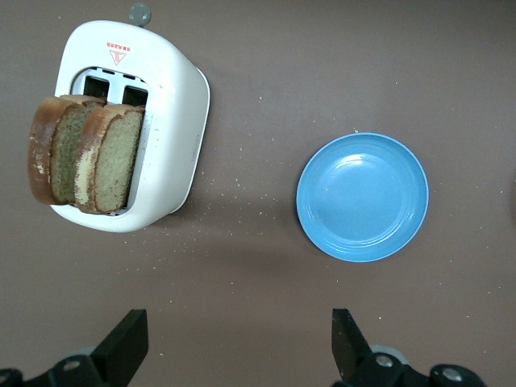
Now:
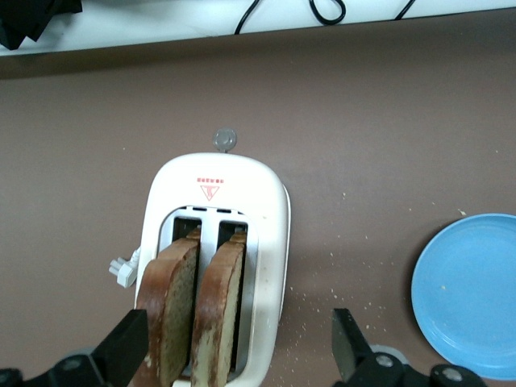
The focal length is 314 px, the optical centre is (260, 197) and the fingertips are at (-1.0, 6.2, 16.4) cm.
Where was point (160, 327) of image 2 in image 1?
[51, 145]
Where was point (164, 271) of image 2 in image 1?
[59, 104]
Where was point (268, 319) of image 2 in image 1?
[155, 171]
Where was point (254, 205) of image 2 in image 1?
[153, 74]
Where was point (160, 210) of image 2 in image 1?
[72, 66]
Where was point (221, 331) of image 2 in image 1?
[99, 155]
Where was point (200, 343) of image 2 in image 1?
[81, 159]
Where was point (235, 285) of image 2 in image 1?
[128, 136]
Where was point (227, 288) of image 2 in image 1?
[108, 125]
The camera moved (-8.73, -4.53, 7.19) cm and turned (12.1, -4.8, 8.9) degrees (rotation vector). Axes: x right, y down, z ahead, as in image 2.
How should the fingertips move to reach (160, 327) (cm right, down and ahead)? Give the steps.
Match in image 1: (51, 145)
Lens distortion: small
With the camera's turn undone = (51, 145) rotated by (-12.1, 4.8, -8.9) degrees = (87, 242)
Shift in y = 242 − 327 = -85 px
Pixels from centre = 242 − 197 = 45 px
Depth = (focal length × move down − pixels from centre × move ahead) / shift = (314 × (-4.53) − 45 × 7.19) / (-85) = (-1422.42 − 323.55) / (-85) = -1745.97 / (-85) = 20.5 cm
Right of the camera = (x − centre x) × depth / focal length = (160 − 260) × 20.5 / 314 = -6.5 cm
Down from the camera = (y − centre y) × depth / focal length = (327 − 197) × 20.5 / 314 = 8.5 cm
Offset = (right, down, depth) − fingertips = (-6.5, 8.5, 20.5) − (-1.0, 6.2, 16.4) = (-5.5, 2.3, 4.1) cm
Is that point where the fingertips would close? no
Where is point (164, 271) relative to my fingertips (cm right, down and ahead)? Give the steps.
Match in image 1: (59, 104)
Lens distortion: small
With the camera's turn undone = (59, 104) rotated by (-12.1, 4.8, -8.9) degrees = (93, 203)
Shift in x = 93 − 164 = -71 px
Pixels from centre = 93 − 260 = -167 px
Depth = (focal length × move right − pixels from centre × move ahead) / shift = (314 × (-8.73) − (-167) × 7.19) / (-71) = (-2741.22 − (-1200.73)) / (-71) = -1540.49 / (-71) = 21.7 cm
Right of the camera = (x − centre x) × depth / focal length = (164 − 260) × 21.7 / 314 = -6.6 cm
Down from the camera = (y − centre y) × depth / focal length = (271 − 197) × 21.7 / 314 = 5.1 cm
Offset = (right, down, depth) − fingertips = (-6.6, 5.1, 21.7) − (-1.0, 6.2, 16.4) = (-5.6, -1.1, 5.3) cm
Is that point where the fingertips would close? no
